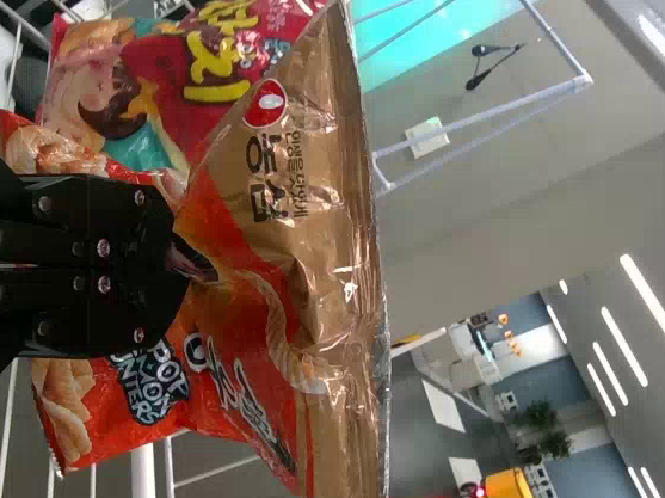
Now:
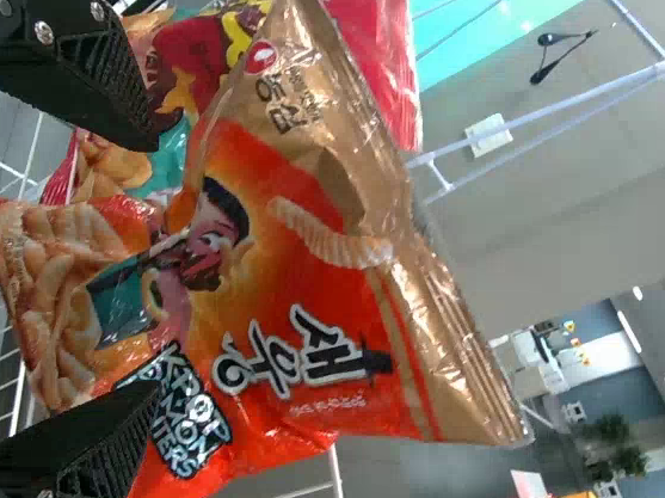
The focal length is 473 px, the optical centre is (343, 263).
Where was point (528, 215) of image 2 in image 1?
[463, 214]
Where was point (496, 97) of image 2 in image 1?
[435, 100]
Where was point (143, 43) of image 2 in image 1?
[110, 53]
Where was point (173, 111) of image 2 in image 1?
[136, 116]
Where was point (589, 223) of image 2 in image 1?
[517, 222]
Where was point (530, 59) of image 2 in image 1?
[466, 67]
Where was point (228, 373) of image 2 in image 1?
[195, 351]
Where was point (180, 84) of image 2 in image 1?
[144, 92]
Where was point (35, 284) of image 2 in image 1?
moved
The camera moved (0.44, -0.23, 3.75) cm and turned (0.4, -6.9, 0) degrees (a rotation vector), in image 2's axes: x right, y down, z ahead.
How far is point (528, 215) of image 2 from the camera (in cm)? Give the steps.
Same point in image 1: (463, 214)
Lens distortion: small
With the camera's turn undone = (463, 214) rotated by (-0.4, 6.9, 0) degrees = (526, 215)
Shift in x = 526 - 528 = -2 px, too small to triangulate
Depth ≈ 128.8 cm
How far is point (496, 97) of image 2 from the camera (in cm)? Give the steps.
Same point in image 1: (435, 100)
Lens distortion: small
With the camera's turn undone = (435, 100) rotated by (-0.4, 6.9, 0) degrees = (496, 99)
Shift in y = 99 - 97 = 2 px, too small to triangulate
Depth ≈ 149.1 cm
